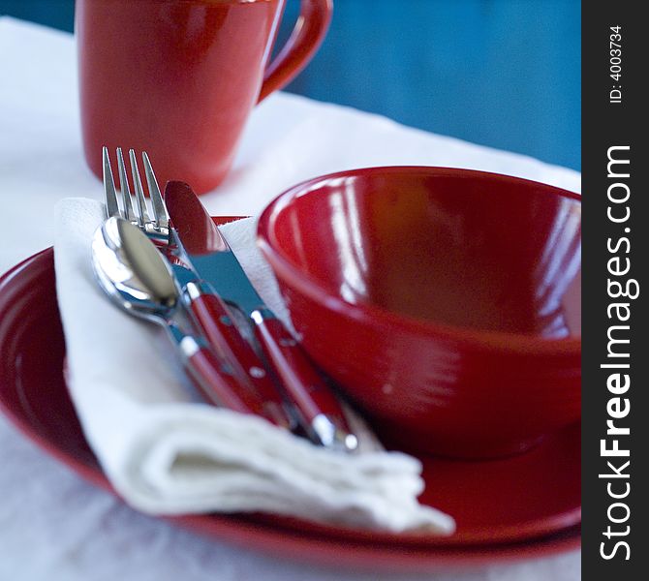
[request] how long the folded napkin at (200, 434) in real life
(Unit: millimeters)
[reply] around 169 millimetres
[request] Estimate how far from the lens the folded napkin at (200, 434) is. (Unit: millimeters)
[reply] around 491 millimetres
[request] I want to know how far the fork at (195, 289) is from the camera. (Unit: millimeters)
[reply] around 611 millimetres
